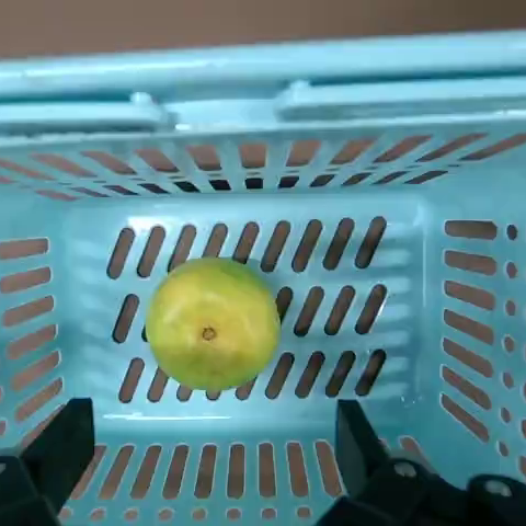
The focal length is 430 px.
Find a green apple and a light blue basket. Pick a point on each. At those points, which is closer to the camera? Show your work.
Green apple: pixel (212, 323), depth: about 24.0 cm
Light blue basket: pixel (263, 158), depth: about 17.3 cm
Depths: 17.3 < 24.0
Closer to the camera: light blue basket
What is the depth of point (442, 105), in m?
0.121
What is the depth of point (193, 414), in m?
0.316
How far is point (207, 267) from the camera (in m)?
0.250
